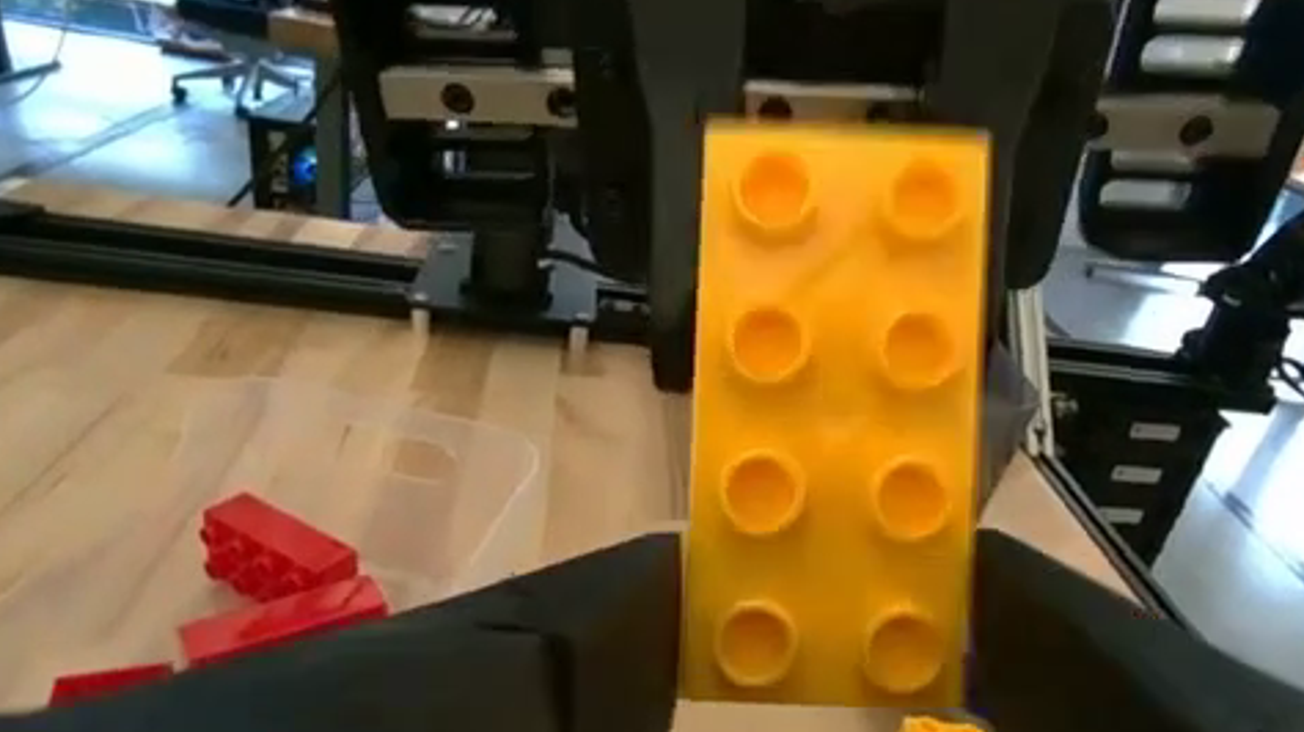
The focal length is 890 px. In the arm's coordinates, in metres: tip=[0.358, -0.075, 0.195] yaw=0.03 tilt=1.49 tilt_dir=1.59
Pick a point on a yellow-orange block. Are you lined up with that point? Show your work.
Yellow-orange block: at (840, 249)
Going straight down, the gripper lands at: (826, 574)
Offset right in the image: about -0.007 m
Offset up in the image: about 0.008 m
Image right, in the arm's axes = (cos(yaw), sin(yaw)) = (cos(0.03), sin(0.03)) = (1.000, 0.030)
Image up, in the arm's axes = (-sin(yaw), cos(yaw)) = (-0.030, 1.000)
Move = offset right * image right + offset up * image up = -0.007 * (1.000, 0.030) + 0.008 * (-0.030, 1.000) = (-0.007, 0.008) m
Target = tip + move = (0.358, -0.075) + (-0.007, 0.008) = (0.351, -0.067) m
Length of the move = sqrt((-0.007)^2 + 0.008^2) = 0.011 m
Lined up (within 0.02 m)? 0.011 < 0.02, so yes
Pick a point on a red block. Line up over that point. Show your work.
Red block: at (279, 557)
Going straight down, the gripper lands at: (826, 574)
Offset right in the image: about -0.163 m
Offset up in the image: about 0.197 m
Image right, in the arm's axes = (cos(yaw), sin(yaw)) = (cos(0.03), sin(0.03)) = (1.000, 0.030)
Image up, in the arm's axes = (-sin(yaw), cos(yaw)) = (-0.030, 1.000)
Move = offset right * image right + offset up * image up = -0.163 * (1.000, 0.030) + 0.197 * (-0.030, 1.000) = (-0.169, 0.192) m
Target = tip + move = (0.358, -0.075) + (-0.169, 0.192) = (0.189, 0.117) m
Length of the move = sqrt((-0.169)^2 + 0.192^2) = 0.256 m
Already lined up (within 0.02 m)? 0.256 >= 0.02, so no
